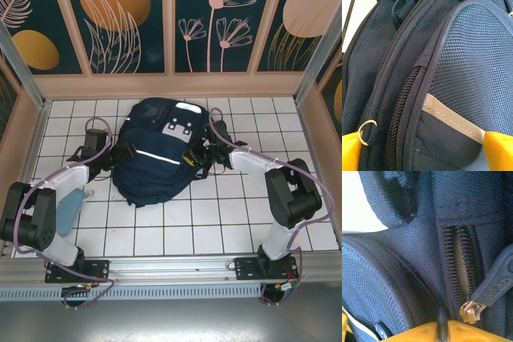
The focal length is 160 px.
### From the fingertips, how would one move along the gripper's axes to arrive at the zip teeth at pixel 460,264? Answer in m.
It's 0.008 m right, 0.041 m up and 0.000 m back.

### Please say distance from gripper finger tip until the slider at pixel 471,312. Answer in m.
approx 0.023 m

